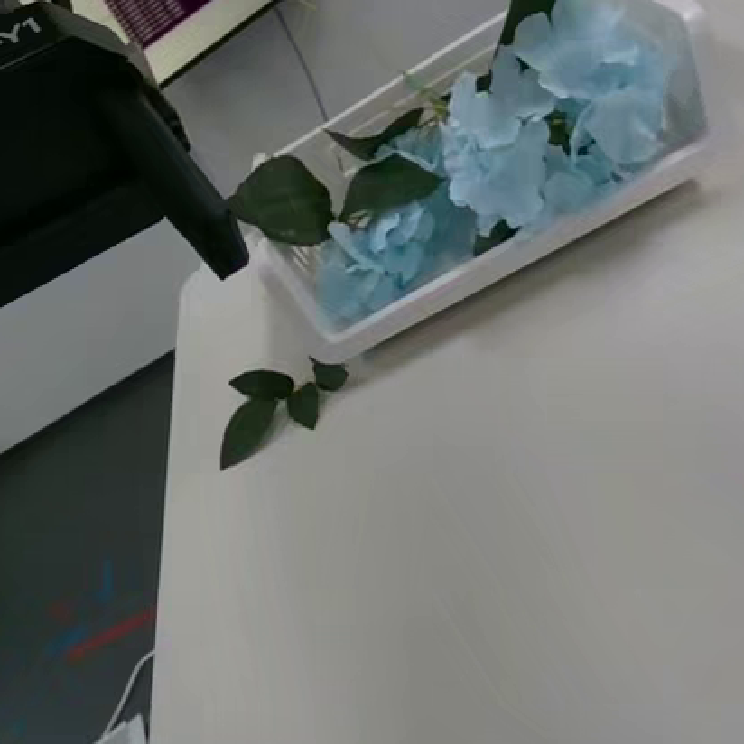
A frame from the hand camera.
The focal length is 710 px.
**Question:** Does the green leaf located at x=280, y=197 measure less than 0.1 m from side to side?
**Answer:** yes

**Question:** Range to the green leaf located at x=280, y=197, in meters? Leave out the unit.
**Answer:** 0.601

